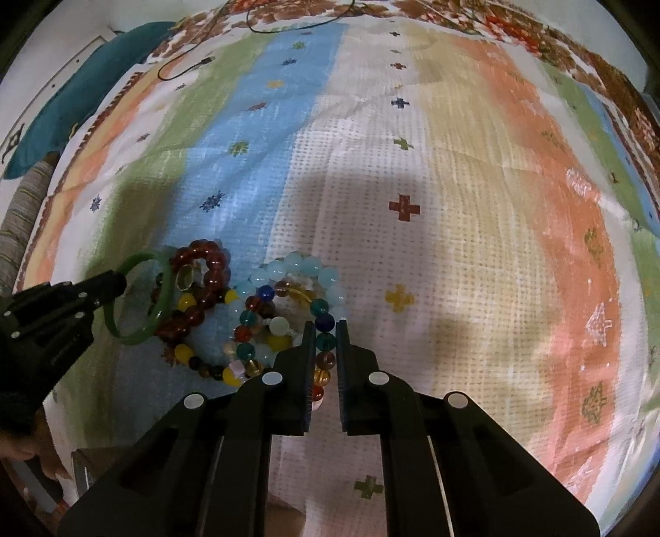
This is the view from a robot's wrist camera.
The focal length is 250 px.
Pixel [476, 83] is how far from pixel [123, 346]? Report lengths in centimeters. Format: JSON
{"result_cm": 44.1}
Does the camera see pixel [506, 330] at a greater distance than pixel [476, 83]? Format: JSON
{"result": false}
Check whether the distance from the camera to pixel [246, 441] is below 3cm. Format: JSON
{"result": false}
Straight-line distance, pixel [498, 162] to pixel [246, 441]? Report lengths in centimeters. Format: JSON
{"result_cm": 23.2}
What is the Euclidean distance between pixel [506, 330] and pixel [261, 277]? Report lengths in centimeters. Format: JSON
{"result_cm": 15.3}
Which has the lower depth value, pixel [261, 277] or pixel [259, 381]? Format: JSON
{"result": "pixel [259, 381]"}
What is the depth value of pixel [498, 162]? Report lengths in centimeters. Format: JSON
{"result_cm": 16.0}
